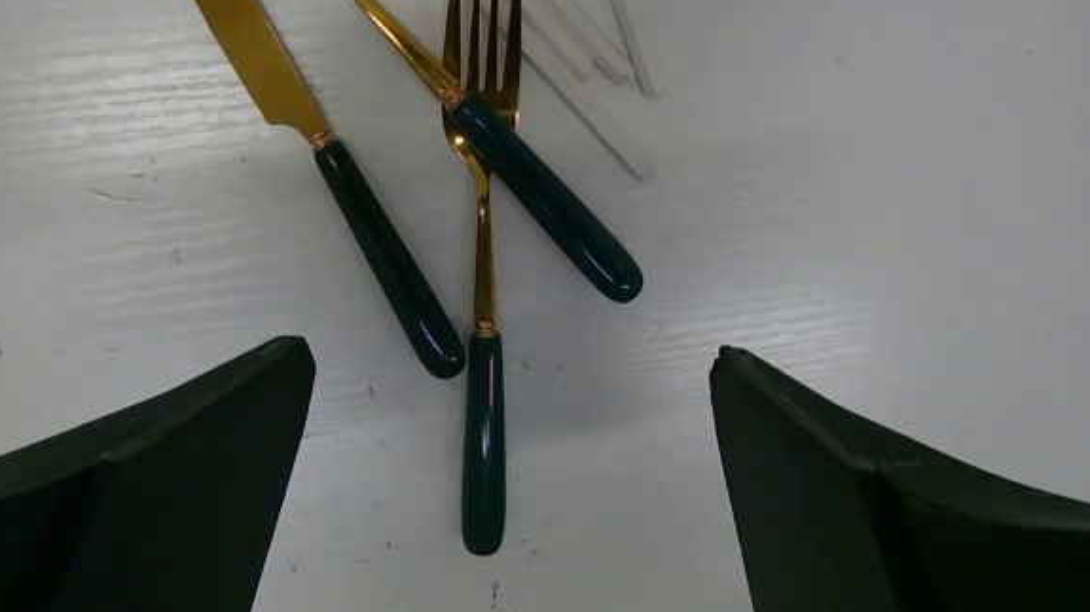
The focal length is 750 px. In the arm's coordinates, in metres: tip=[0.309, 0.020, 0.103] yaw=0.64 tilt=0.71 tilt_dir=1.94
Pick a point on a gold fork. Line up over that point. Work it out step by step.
Gold fork: at (482, 260)
Where the gripper would land: (452, 270)
Error right in the image ≈ 0.009 m
Error up in the image ≈ 0.003 m
Image right, in the arm's axes = (cos(yaw), sin(yaw)) = (cos(0.64), sin(0.64)) = (0.802, 0.597)
Image up, in the arm's axes = (-sin(yaw), cos(yaw)) = (-0.597, 0.802)
Move = error right × image right + error up × image up = 0.009 × (0.802, 0.597) + 0.003 × (-0.597, 0.802) = (0.005, 0.008) m
Goal = tip + move = (0.309, 0.020) + (0.005, 0.008) = (0.314, 0.028) m
Distance to move = √(0.005² + 0.008²) = 0.009 m
Lined up before moving (within 0.02 m)? 0.009 < 0.02, so yes
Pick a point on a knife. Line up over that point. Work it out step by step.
Knife: at (300, 127)
Where the gripper would land: (452, 270)
Error right in the image ≈ -0.044 m
Error up in the image ≈ 0.044 m
Image right, in the arm's axes = (cos(yaw), sin(yaw)) = (cos(0.64), sin(0.64)) = (0.802, 0.597)
Image up, in the arm's axes = (-sin(yaw), cos(yaw)) = (-0.597, 0.802)
Move = error right × image right + error up × image up = -0.044 × (0.802, 0.597) + 0.044 × (-0.597, 0.802) = (-0.062, 0.009) m
Goal = tip + move = (0.309, 0.020) + (-0.062, 0.009) = (0.247, 0.029) m
Distance to move = √((-0.062)² + 0.009²) = 0.063 m
Lined up before moving (within 0.02 m)? 0.063 ≥ 0.02, so no
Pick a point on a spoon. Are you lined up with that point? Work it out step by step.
Spoon: at (414, 42)
Where the gripper would land: (452, 270)
Error right in the image ≈ -0.012 m
Error up in the image ≈ 0.070 m
Image right, in the arm's axes = (cos(yaw), sin(yaw)) = (cos(0.64), sin(0.64)) = (0.802, 0.597)
Image up, in the arm's axes = (-sin(yaw), cos(yaw)) = (-0.597, 0.802)
Move = error right × image right + error up × image up = -0.012 × (0.802, 0.597) + 0.070 × (-0.597, 0.802) = (-0.051, 0.049) m
Goal = tip + move = (0.309, 0.020) + (-0.051, 0.049) = (0.258, 0.069) m
Distance to move = √((-0.051)² + 0.049²) = 0.071 m
Lined up (within 0.02 m)? 0.071 ≥ 0.02, so no
